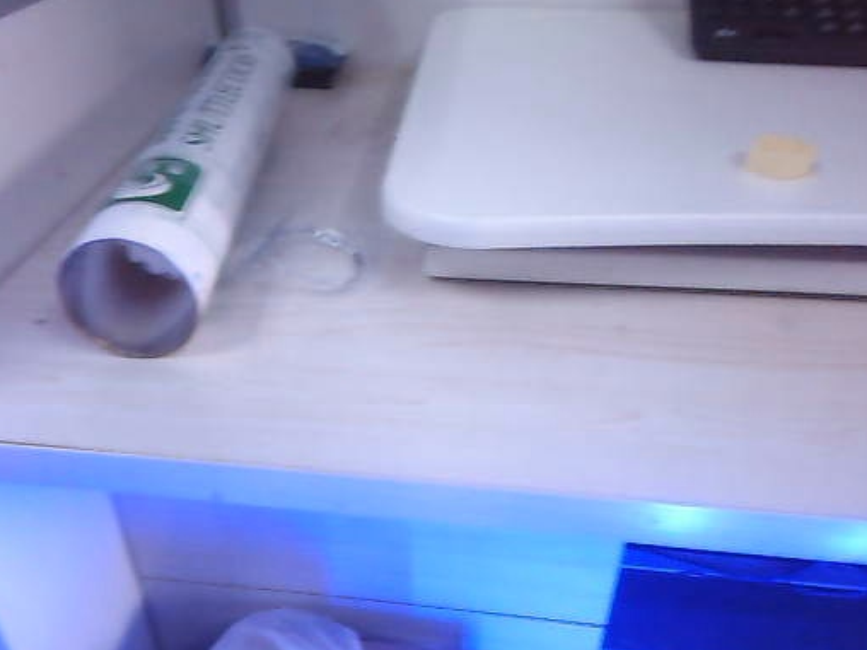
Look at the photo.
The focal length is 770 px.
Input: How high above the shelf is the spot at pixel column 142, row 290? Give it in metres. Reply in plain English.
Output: Its height is 0.029 m.
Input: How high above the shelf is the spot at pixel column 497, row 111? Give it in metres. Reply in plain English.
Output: It's 0.055 m up.
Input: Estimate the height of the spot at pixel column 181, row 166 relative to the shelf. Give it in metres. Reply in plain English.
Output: Its height is 0.065 m.
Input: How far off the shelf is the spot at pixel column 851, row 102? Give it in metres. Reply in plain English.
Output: Its height is 0.057 m.
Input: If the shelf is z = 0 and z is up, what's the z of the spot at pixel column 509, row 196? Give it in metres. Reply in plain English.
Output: It's 0.055 m up.
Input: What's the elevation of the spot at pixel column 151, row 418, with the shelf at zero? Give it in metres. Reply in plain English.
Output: It's 0.000 m up.
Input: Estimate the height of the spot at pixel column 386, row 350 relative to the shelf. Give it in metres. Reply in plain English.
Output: Its height is 0.000 m.
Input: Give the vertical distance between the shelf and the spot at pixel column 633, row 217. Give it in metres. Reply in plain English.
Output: Its height is 0.055 m.
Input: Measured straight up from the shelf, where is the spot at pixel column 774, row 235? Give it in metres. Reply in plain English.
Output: It's 0.047 m up.
